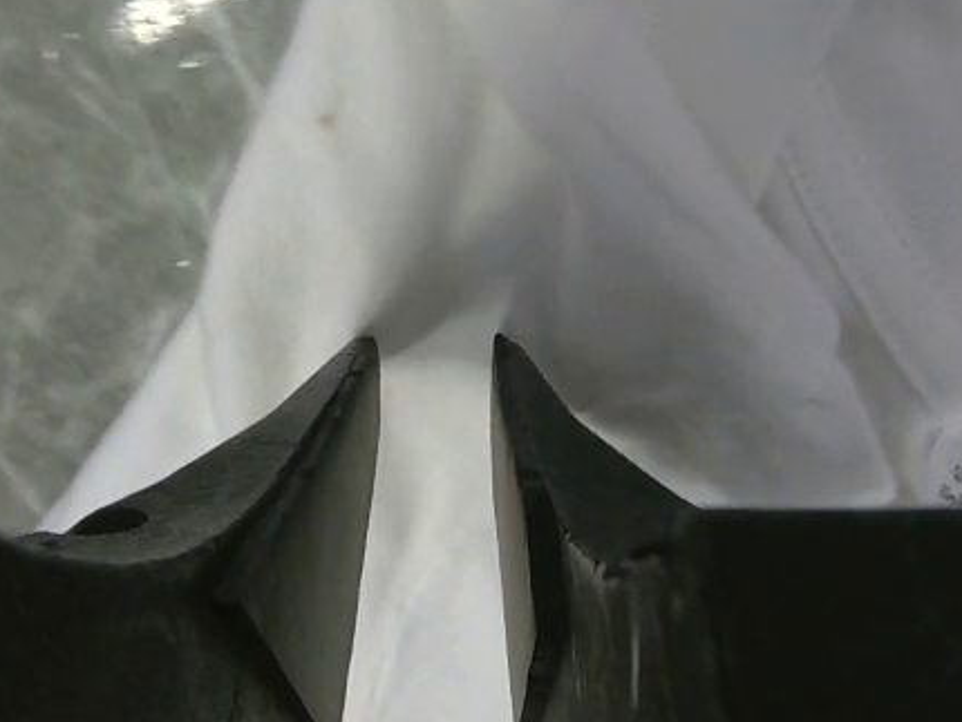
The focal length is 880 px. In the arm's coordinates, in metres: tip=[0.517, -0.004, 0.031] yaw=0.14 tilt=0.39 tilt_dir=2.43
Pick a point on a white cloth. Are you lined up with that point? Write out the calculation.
White cloth: pixel (632, 99)
Going straight down, the gripper lands at: (446, 330)
Error right in the picture ≈ 0.028 m
Error up in the picture ≈ 0.048 m
Picture right, in the arm's axes = (cos(yaw), sin(yaw)) = (cos(0.14), sin(0.14)) = (0.990, 0.140)
Picture up, in the arm's axes = (-sin(yaw), cos(yaw)) = (-0.140, 0.990)
Move = error right × picture right + error up × picture up = 0.028 × (0.990, 0.140) + 0.048 × (-0.140, 0.990) = (0.021, 0.051) m
Target = tip + move = (0.517, -0.004) + (0.021, 0.051) = (0.538, 0.047) m
Distance to move = √(0.021² + 0.051²) = 0.055 m
Lined up (within 0.02 m)? 0.055 ≥ 0.02, so no
